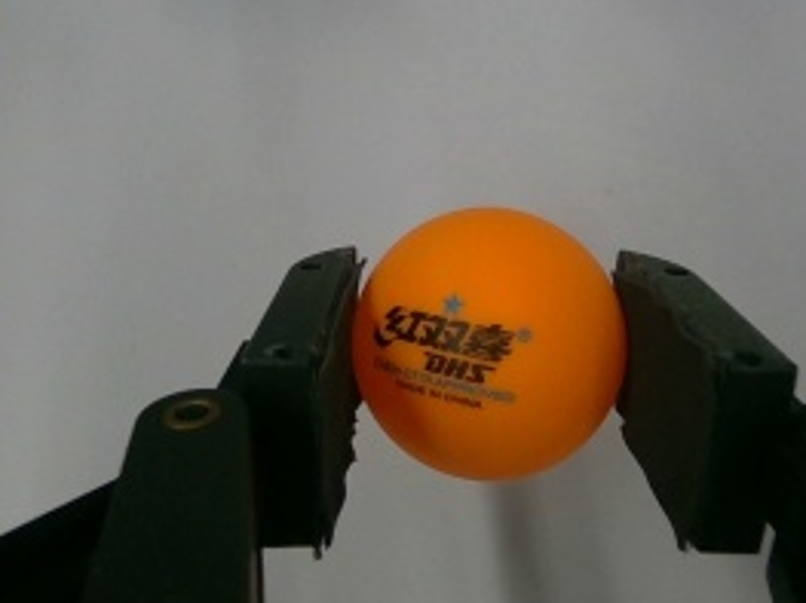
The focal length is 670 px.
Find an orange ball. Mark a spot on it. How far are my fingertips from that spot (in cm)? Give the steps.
Where the fingertips would meet: pixel (471, 289), depth ≈ 11.2 cm
Orange ball: pixel (488, 335), depth ≈ 6.9 cm
Forward = object depth − fingertip depth = 6.9 − 11.2 = -4.3 cm
Right of the fingertips ≈ -0.2 cm
Down from the fingertips ≈ 0.2 cm
Straight-line distance = √(forward² + right² + down²) = √((-4.3)² + (-0.2)² + 0.2²) = 4.3 cm
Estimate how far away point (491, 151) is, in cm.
17.8
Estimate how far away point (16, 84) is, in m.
0.202
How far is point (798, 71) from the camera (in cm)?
17.6
